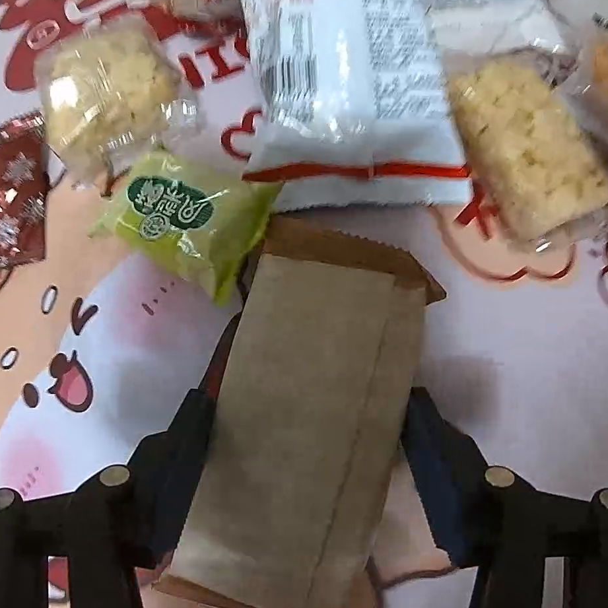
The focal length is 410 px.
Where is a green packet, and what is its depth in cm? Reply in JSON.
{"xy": [195, 218], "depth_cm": 13.5}
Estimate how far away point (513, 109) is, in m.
0.146
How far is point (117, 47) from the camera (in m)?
0.149
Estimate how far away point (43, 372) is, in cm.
13.9
